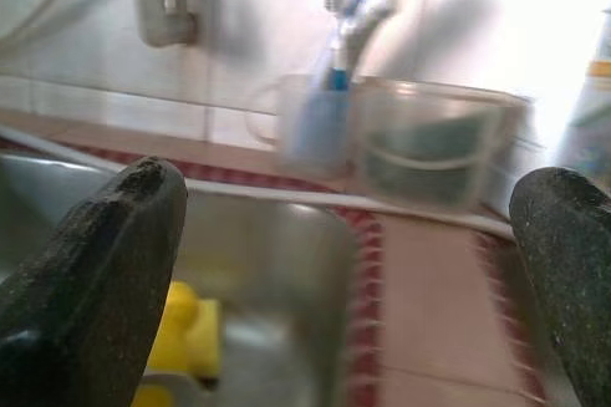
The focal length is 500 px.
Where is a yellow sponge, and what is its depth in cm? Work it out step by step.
Position in the image: (202, 337)
Edges: (202, 300), (202, 377)
Size in the image = 377 - 300 = 77 px
True size ≈ 6.3 cm
Depth = focal length * true size / size in the image = 500 * 6.3 / 77 = 40.9 cm
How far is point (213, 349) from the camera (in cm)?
40.4
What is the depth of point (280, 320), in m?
0.434
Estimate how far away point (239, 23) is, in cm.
46.4
